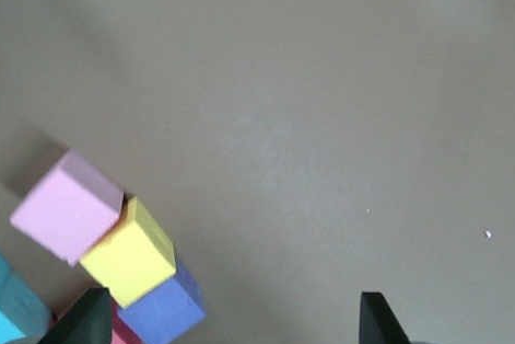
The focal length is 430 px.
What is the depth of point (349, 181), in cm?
47.3
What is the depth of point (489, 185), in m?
0.527
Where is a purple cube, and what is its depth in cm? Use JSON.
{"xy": [163, 314], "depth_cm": 39.8}
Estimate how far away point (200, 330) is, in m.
0.475
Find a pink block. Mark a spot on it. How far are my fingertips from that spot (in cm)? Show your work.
Where the fingertips would meet: pixel (236, 313), depth ~ 16.4 cm
Pink block: pixel (73, 205), depth ~ 33.8 cm
Forward = object depth - fingertip depth = 33.8 - 16.4 = 17.4 cm
Right of the fingertips ~ -14.1 cm
Down from the fingertips ~ -2.0 cm
Distance = sqrt(forward**2 + right**2 + down**2) = sqrt(17.4**2 + (-14.1)**2 + (-2.0)**2) = 22.5 cm
